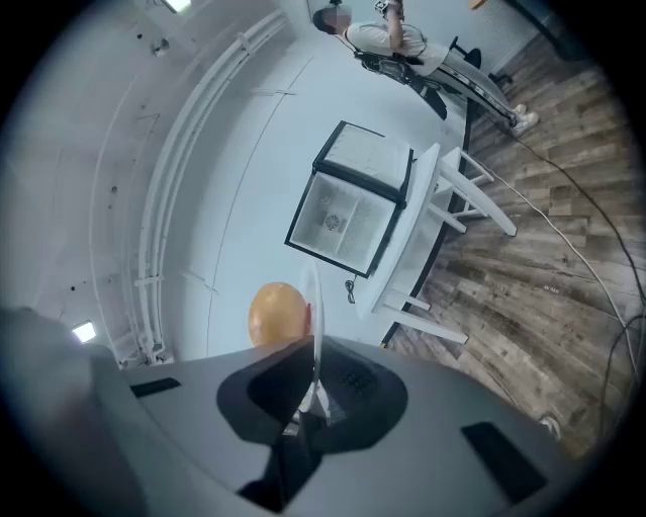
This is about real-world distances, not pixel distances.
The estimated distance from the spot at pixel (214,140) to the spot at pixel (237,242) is 1.31 metres.
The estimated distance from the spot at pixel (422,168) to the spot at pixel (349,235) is 0.54 metres.
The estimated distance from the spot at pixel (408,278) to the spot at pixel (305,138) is 1.72 metres.
